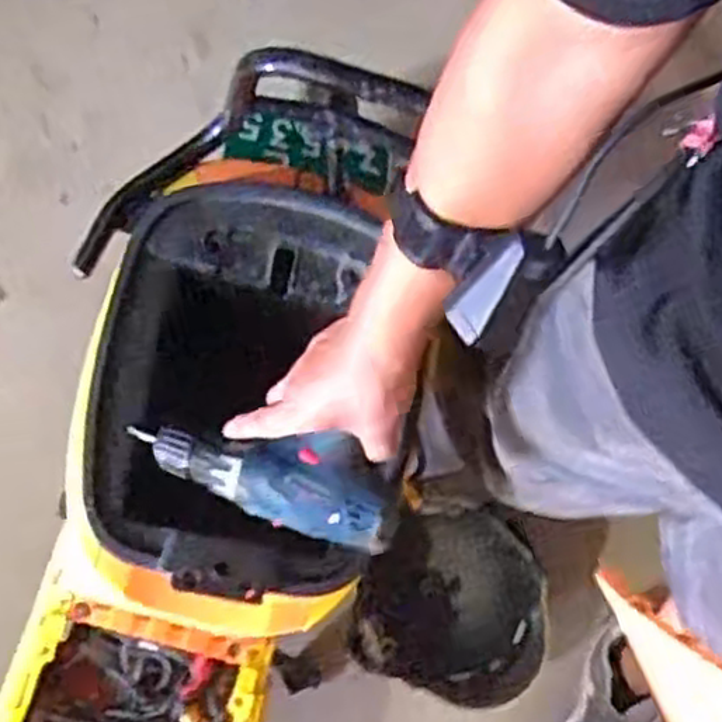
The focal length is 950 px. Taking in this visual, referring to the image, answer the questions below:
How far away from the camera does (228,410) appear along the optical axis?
762 millimetres

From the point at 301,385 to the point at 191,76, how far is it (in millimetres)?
1012

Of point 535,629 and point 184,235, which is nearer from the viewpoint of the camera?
point 184,235

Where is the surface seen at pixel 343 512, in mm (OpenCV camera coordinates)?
(-13, 104, 672)

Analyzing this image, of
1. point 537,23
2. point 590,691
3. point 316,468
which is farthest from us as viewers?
point 590,691

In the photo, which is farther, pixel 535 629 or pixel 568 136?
pixel 535 629

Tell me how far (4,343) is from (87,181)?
0.957 feet

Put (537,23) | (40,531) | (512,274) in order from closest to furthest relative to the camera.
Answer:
1. (537,23)
2. (512,274)
3. (40,531)

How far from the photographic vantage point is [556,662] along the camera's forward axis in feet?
4.085

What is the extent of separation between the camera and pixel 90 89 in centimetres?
150.5

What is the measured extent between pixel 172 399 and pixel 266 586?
0.161 meters

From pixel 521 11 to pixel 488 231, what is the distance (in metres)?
0.124

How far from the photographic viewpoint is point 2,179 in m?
1.431

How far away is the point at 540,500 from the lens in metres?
0.828

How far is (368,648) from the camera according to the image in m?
1.215

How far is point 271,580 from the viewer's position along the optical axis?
2.450 feet

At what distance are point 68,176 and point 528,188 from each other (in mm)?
1128

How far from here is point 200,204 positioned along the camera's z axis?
0.730 metres

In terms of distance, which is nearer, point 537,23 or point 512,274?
point 537,23

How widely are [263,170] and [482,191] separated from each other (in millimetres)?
313

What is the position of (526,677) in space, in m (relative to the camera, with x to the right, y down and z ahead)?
(0.202, 0.390, 1.236)

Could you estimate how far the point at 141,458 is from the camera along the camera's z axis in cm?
73.9

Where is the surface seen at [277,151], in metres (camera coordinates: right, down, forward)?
(-0.078, -0.197, 0.880)
